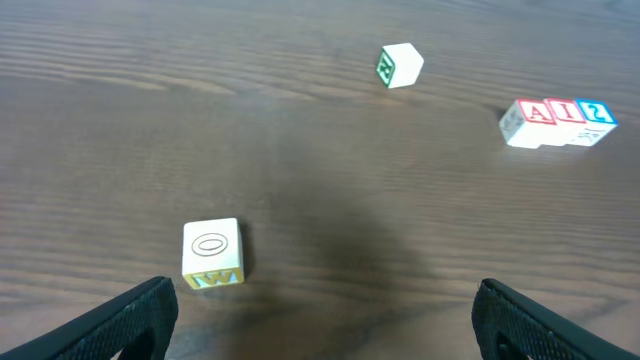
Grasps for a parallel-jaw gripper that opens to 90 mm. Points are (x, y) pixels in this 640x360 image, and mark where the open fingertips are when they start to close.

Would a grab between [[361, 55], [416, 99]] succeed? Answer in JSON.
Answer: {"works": true}

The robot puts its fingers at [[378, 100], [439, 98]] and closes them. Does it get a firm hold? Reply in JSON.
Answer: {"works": false, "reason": "misses"}

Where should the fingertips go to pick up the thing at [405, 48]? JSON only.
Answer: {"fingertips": [[365, 74], [422, 70]]}

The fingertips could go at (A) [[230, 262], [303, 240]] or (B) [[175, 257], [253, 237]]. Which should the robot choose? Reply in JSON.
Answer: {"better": "B", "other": "finger_hits_object"}

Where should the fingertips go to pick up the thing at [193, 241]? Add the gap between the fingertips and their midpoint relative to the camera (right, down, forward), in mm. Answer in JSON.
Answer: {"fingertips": [[172, 265], [260, 254]], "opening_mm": 52, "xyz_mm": [-64, 48, 197]}

